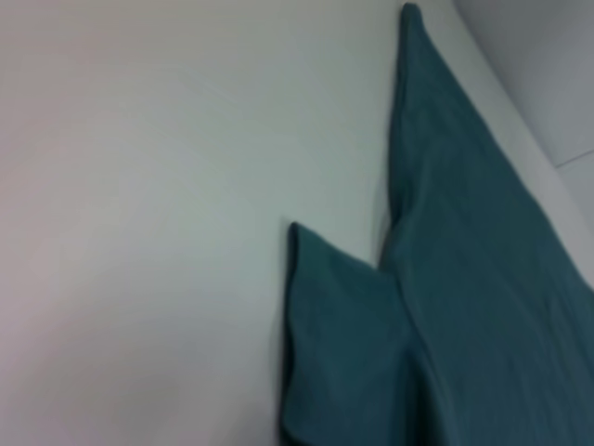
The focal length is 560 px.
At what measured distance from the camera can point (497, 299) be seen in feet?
1.506

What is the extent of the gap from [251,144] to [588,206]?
0.983 meters

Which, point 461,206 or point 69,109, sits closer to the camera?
point 69,109

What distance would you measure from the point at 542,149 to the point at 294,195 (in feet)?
2.786

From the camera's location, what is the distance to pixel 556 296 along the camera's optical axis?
2.043ft

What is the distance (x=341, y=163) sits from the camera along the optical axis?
335mm

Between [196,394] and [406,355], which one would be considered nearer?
[196,394]

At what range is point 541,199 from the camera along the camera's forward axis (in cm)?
80.7

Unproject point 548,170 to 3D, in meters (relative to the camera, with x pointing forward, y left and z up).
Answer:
(0.958, -0.432, 0.095)

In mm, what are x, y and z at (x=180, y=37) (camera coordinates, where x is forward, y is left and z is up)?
(252, 49, 84)

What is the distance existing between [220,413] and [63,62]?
12.7 cm

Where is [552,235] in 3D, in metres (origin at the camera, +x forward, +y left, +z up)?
(0.725, -0.333, -0.011)

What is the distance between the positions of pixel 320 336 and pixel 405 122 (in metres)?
0.257

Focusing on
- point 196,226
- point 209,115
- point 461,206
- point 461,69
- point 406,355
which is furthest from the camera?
point 461,69

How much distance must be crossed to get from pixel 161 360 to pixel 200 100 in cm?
11.9

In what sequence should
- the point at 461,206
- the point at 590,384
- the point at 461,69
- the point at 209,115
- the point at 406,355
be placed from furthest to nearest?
1. the point at 461,69
2. the point at 590,384
3. the point at 461,206
4. the point at 406,355
5. the point at 209,115

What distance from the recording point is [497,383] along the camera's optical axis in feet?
1.264

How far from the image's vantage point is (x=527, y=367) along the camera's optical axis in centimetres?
44.9

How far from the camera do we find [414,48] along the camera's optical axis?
0.549 meters

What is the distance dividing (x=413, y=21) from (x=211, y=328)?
48.6cm

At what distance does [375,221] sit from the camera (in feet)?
1.119

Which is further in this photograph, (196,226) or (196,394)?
(196,226)

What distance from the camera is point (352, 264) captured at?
29.0 cm
